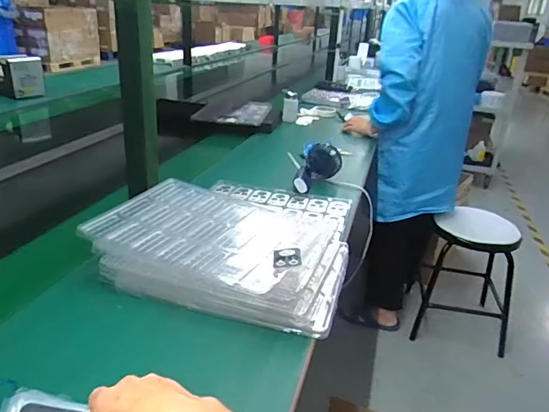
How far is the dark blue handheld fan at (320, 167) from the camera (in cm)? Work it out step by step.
Edge pixels: (308, 145), (308, 192)
True size ≈ 11.4 cm
Size in the image = 192 − 145 = 47 px
Focal length ≈ 460 px
Distance = focal length × true size ÷ size in the image = 460 × 11.4 ÷ 47 = 111.6 cm
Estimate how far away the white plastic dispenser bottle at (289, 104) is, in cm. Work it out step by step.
Edge pixels: (291, 90), (289, 123)
True size ≈ 12.0 cm
Size in the image = √((291 − 289)² + (123 − 90)²) = 33 px
Distance = focal length × true size ÷ size in the image = 460 × 12.0 ÷ 33 = 167.3 cm
